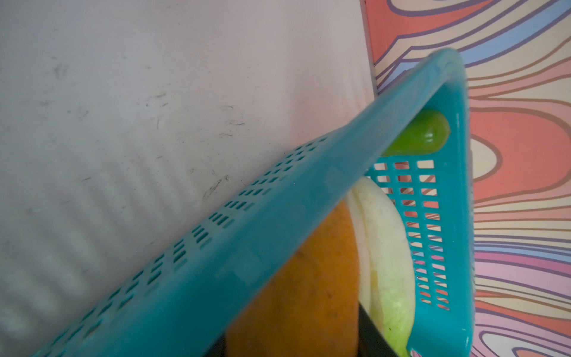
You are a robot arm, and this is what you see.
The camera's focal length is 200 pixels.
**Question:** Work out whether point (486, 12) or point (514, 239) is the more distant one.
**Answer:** point (514, 239)

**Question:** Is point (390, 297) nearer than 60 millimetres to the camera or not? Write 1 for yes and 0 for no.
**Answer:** 0

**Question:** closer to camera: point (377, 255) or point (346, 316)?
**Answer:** point (346, 316)

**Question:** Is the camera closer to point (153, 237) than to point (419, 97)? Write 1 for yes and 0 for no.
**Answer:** 0

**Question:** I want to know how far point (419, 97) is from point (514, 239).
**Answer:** 296 millimetres

